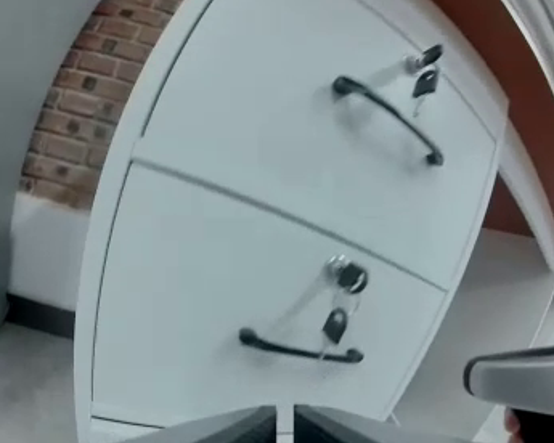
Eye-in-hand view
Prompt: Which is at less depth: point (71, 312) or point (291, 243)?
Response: point (291, 243)

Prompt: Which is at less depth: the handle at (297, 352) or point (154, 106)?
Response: point (154, 106)

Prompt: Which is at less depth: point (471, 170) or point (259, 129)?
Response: point (259, 129)

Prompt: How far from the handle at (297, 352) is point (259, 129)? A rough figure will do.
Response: 15 cm

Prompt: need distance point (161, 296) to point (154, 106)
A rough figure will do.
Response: 11 cm

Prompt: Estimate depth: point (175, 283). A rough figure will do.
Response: 14 cm

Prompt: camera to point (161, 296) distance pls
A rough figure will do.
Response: 13 cm

